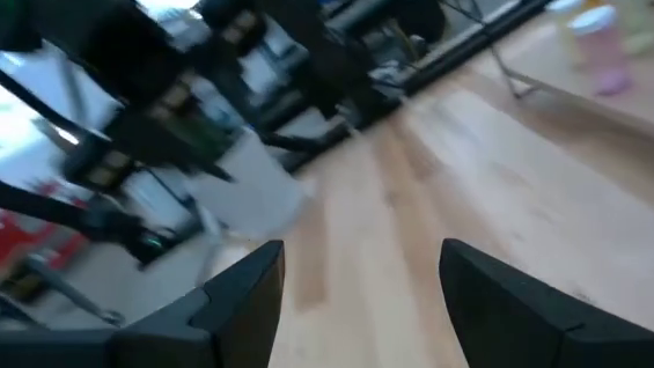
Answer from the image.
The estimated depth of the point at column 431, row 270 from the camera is 325 mm.
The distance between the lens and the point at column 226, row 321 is 62 mm.
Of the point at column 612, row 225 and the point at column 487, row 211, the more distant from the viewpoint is the point at column 487, row 211.
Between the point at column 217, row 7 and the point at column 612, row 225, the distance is 310 mm.
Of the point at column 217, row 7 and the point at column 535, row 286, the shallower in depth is the point at column 535, row 286.
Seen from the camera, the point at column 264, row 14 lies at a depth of 285 mm.
